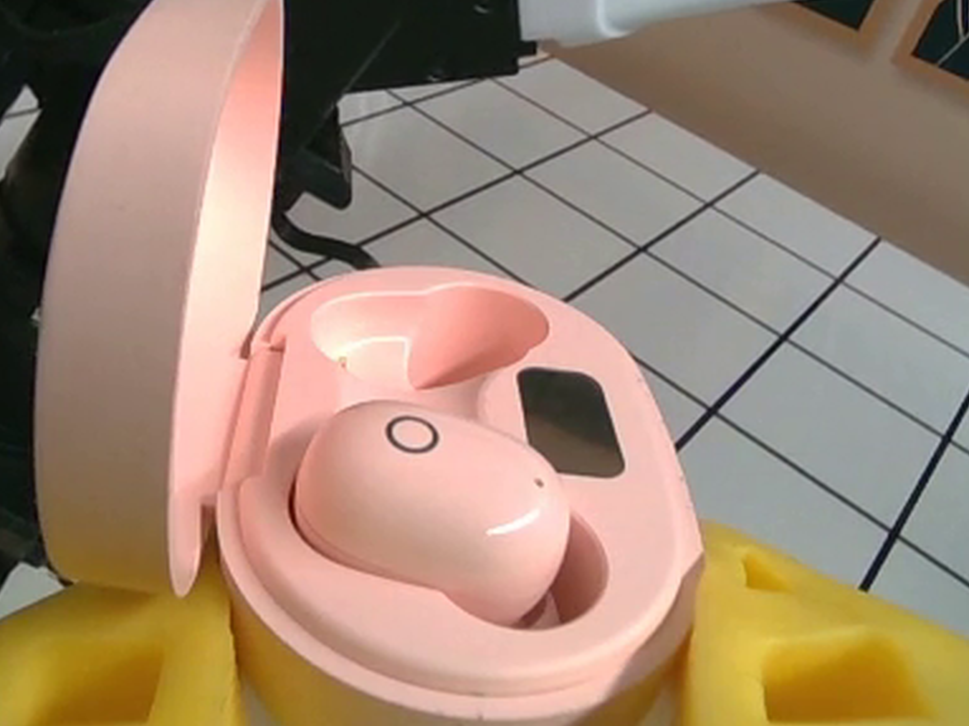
Which way would a fan aimed from the pink earbud @ (418,497) at the lid @ (160,239) push the air, left or right as seen by the camera? Answer in JSON.
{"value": "left"}
To bring the lid @ (160,239) into the middle of the view after focusing on the pink earbud @ (418,497), should I tell the operator to pan right or left? Answer in JSON.
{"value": "left"}
If y increases upward from the bottom of the image, is the y of the lid @ (160,239) minus the y of the pink earbud @ (418,497) negative or positive? Answer in JSON.
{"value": "positive"}
Scanning this photo from top to bottom, which do you reach first, the lid @ (160,239) or the pink earbud @ (418,497)? Answer in JSON.
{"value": "the lid"}
